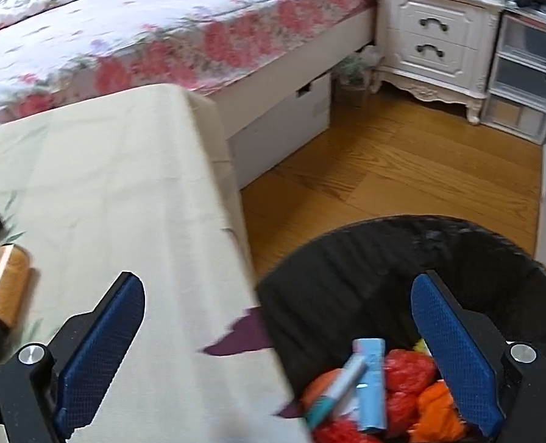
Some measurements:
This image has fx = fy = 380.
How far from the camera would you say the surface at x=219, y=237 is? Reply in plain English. It's 21.6 cm away.
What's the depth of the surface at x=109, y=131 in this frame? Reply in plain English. About 30.8 cm from the camera.
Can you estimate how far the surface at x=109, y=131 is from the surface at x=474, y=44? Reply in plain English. Around 143.7 cm.
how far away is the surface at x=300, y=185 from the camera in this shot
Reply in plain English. The camera is 119.5 cm from the surface at x=300, y=185.
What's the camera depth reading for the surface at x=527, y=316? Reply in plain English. 26.6 cm, roughly.
